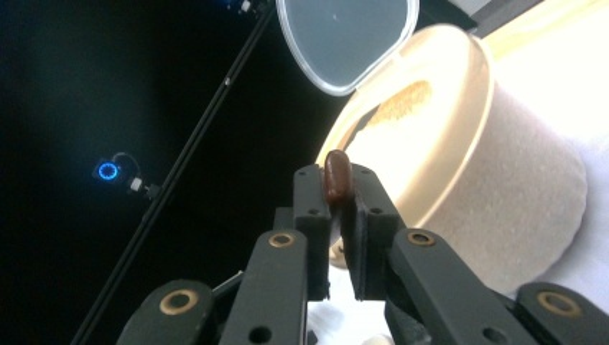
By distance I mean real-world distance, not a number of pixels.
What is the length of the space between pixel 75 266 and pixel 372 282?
4.167 feet

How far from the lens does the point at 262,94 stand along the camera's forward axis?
4.384 ft

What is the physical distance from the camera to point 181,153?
1194 mm

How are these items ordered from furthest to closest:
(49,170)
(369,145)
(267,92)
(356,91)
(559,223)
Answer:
(267,92)
(49,170)
(356,91)
(369,145)
(559,223)

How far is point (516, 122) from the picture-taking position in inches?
7.52

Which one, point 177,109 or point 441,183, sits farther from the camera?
point 177,109

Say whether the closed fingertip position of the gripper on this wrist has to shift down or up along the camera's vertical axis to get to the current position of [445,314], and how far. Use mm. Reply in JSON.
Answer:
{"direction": "down", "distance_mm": 16}

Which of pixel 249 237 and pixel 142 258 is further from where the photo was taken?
pixel 249 237

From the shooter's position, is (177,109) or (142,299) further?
(177,109)

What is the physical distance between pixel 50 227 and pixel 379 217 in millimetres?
1292

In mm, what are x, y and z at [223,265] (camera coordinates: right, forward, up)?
(-313, 1213, -362)

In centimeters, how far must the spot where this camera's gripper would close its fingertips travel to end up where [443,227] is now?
10.9

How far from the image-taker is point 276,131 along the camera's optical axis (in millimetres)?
1344

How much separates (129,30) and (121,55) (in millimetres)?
105

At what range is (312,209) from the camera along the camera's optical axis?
8.2 centimetres

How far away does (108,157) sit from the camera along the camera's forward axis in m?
1.11

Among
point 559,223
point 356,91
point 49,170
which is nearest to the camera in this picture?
point 559,223

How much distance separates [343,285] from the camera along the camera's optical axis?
475 mm

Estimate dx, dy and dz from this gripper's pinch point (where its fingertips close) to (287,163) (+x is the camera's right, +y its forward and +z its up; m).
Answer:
(-0.078, 1.238, 0.045)

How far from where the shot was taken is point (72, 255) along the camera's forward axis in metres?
1.04

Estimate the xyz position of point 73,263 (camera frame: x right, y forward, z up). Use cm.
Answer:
(-77.0, 103.7, -30.7)

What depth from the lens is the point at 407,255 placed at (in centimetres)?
6.5

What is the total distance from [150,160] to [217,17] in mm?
664

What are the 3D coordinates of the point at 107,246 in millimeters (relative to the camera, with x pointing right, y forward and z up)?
(-683, 1075, -258)

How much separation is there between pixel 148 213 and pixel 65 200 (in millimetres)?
263

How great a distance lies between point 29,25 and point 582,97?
58.06 inches

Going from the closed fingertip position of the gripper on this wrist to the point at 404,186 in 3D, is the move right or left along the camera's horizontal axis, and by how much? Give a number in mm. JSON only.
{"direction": "right", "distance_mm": 46}
